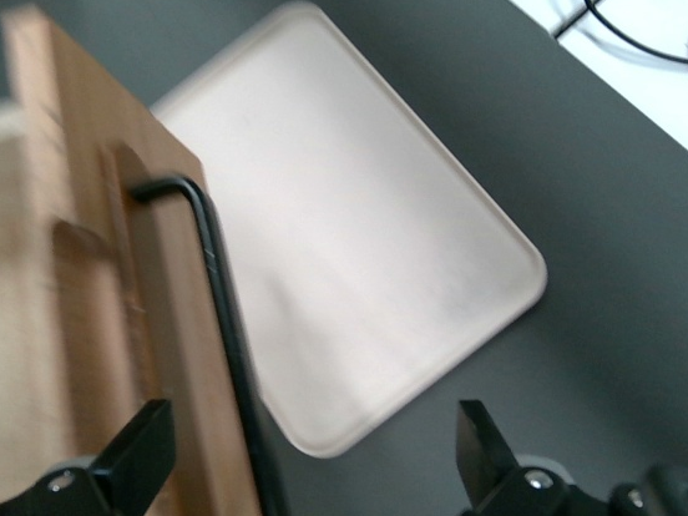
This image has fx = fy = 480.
Tell me the distance from the viewpoint to the spot at (136,468). Use centimeters. -> Depth: 11.9 centimetres.
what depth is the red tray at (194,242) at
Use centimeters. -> I can't find the red tray in this picture.
What depth would a depth sensor at the camera report for the spot at (583,410) (centimeters)? -> I'd say 39.2 centimetres.
The tray at (372,231) and the spot at (545,450): distance (centimeters)? -> Just about 23.3 centimetres.
